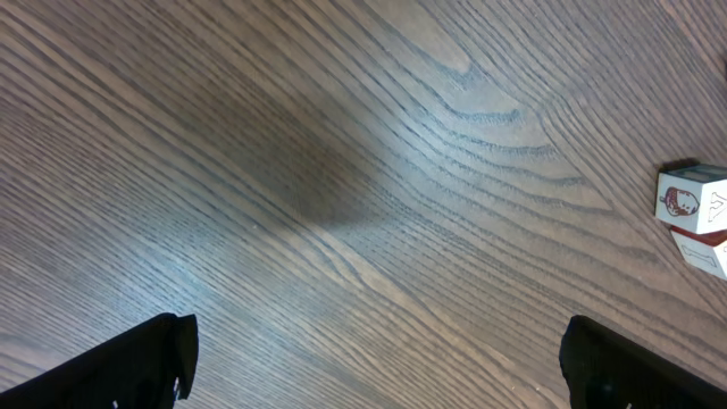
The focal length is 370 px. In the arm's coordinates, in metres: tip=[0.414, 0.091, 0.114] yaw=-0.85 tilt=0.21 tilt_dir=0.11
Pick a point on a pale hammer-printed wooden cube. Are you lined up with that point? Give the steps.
Pale hammer-printed wooden cube: at (693, 186)
Where the gripper would land: (337, 203)
Error right in the image ≈ 0.200 m
Error up in the image ≈ 0.012 m
Image right, in the arm's axes = (cos(yaw), sin(yaw)) = (cos(-0.85), sin(-0.85)) = (0.660, -0.751)
Image up, in the arm's axes = (-sin(yaw), cos(yaw)) = (0.751, 0.660)
Move = error right × image right + error up × image up = 0.200 × (0.660, -0.751) + 0.012 × (0.751, 0.660) = (0.141, -0.142) m
Goal = tip + move = (0.414, 0.091) + (0.141, -0.142) = (0.555, -0.051) m
Distance to move = √(0.141² + (-0.142)²) = 0.200 m
Lined up (within 0.02 m)? 0.200 ≥ 0.02, so no
